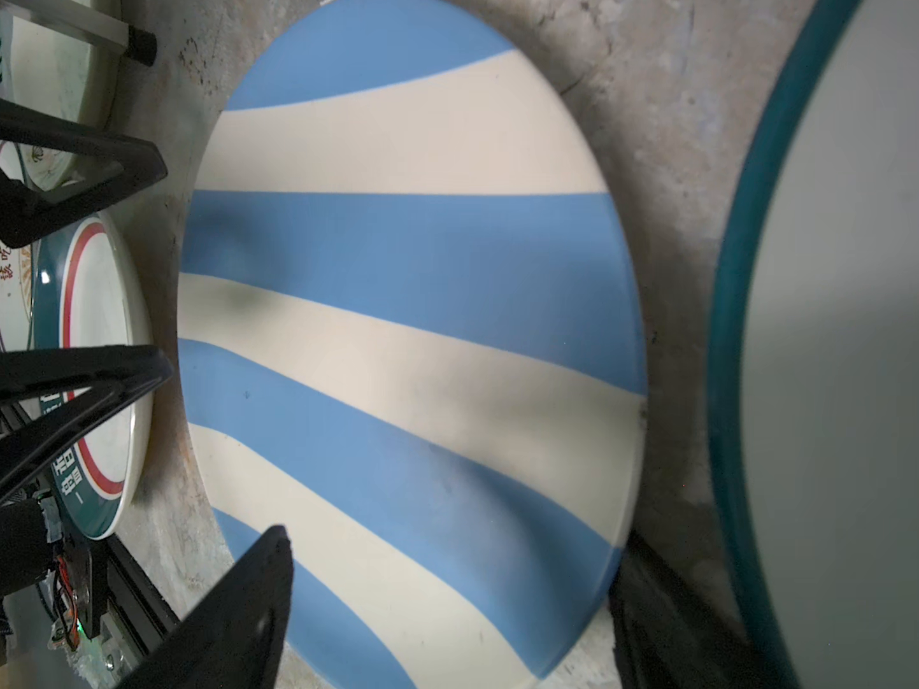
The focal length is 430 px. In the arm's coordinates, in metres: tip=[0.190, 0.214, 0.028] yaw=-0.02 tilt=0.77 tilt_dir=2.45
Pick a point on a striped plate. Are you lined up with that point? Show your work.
Striped plate: pixel (413, 337)
Spot straight below the gripper: (489, 511)
Error right in the image ≈ -0.026 m
Error up in the image ≈ 0.040 m
Image right, in the arm's axes = (cos(yaw), sin(yaw)) = (cos(-0.02), sin(-0.02)) = (1.000, -0.020)
Image up, in the arm's axes = (-sin(yaw), cos(yaw)) = (0.020, 1.000)
Move = error right × image right + error up × image up = -0.026 × (1.000, -0.020) + 0.040 × (0.020, 1.000) = (-0.025, 0.041) m
Target = tip + move = (0.190, 0.214) + (-0.025, 0.041) = (0.165, 0.255) m
Distance to move = √((-0.025)² + 0.041²) = 0.048 m
Lined up (within 0.02 m)? 0.048 ≥ 0.02, so no
